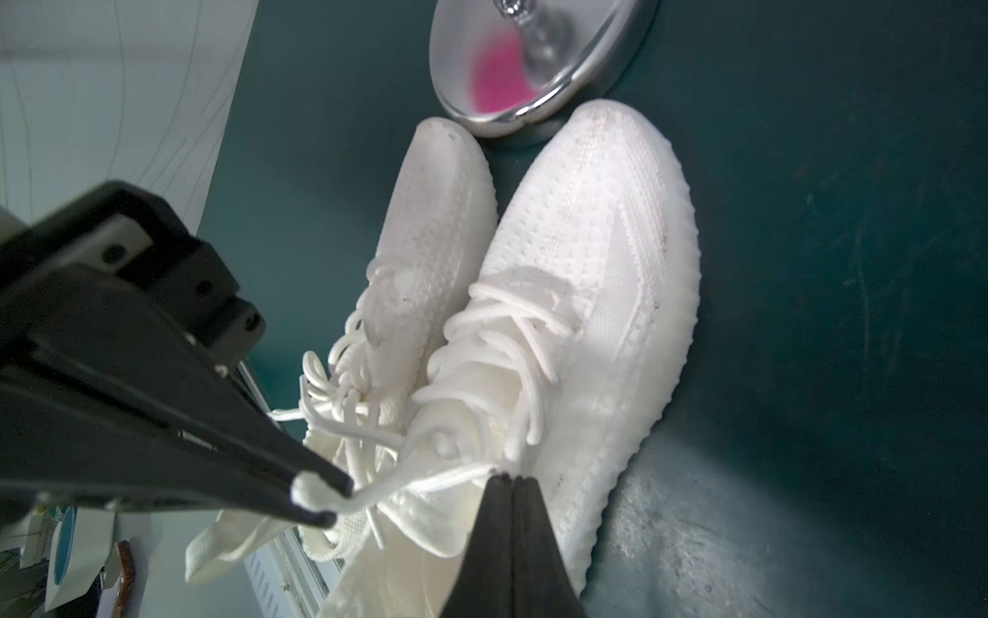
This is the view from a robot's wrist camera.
<question>On which side, left or right, of the fingers is the shoe @ (x=553, y=372)? Tell me briefly.</question>
<answer>Right!</answer>
<question>What forward advance puts the fingertips level with the shoe @ (x=553, y=372)? Tell me briefly.</question>
<answer>4.2 cm.</answer>
